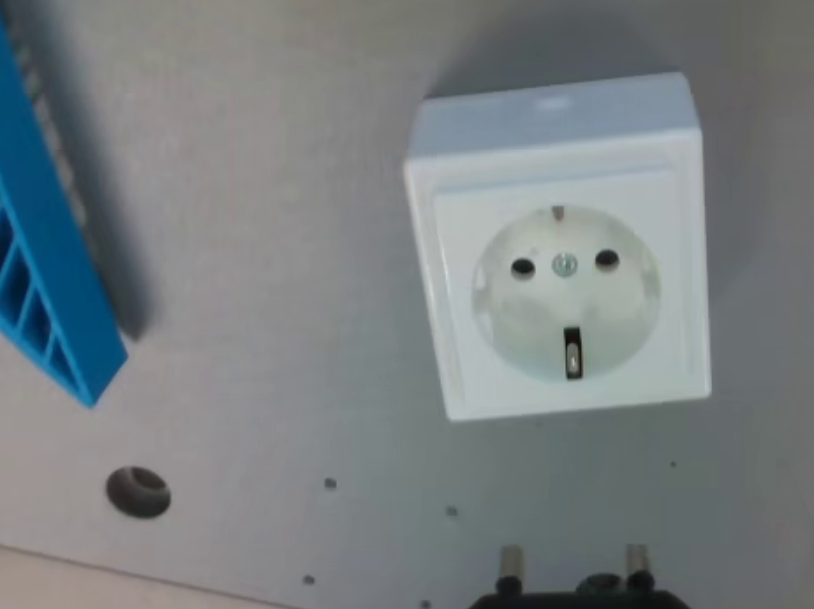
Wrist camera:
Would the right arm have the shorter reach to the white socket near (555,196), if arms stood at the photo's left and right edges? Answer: Yes.
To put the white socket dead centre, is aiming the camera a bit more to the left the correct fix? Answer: No.
